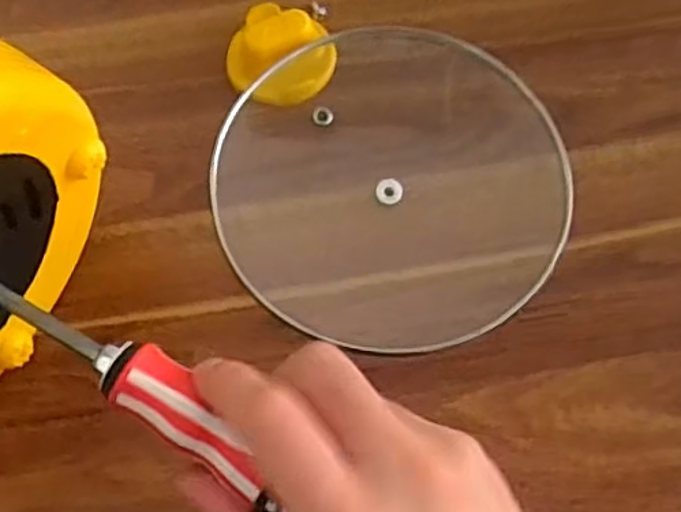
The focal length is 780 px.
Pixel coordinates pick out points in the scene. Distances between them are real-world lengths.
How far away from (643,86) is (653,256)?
3.64 inches

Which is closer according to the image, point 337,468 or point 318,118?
point 337,468

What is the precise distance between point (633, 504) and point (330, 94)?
0.231m

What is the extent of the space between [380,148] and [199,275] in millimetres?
106

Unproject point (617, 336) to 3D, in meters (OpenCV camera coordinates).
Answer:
(0.121, 0.035, 0.343)

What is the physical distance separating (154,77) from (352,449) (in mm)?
250

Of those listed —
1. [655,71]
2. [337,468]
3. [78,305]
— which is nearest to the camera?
[337,468]

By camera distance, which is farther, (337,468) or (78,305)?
(78,305)

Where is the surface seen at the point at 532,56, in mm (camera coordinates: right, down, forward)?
(98, -101, 400)

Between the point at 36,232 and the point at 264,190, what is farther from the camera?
the point at 264,190

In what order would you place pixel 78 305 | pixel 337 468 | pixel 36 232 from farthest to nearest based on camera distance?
1. pixel 78 305
2. pixel 36 232
3. pixel 337 468

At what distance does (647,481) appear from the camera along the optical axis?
32.0 cm

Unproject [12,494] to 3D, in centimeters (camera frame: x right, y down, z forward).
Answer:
(-13.6, 9.9, 32.2)

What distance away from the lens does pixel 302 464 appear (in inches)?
8.71

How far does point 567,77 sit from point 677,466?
0.632 feet

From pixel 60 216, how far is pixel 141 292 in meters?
0.056

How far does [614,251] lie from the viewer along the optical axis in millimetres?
361

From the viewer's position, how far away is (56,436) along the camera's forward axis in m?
0.329

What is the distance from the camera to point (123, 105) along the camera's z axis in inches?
15.60

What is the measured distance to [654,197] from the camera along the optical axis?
0.371 meters

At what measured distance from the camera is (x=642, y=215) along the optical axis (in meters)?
0.367

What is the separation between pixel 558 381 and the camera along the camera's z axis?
33.6 cm

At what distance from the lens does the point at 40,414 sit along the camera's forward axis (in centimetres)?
33.2
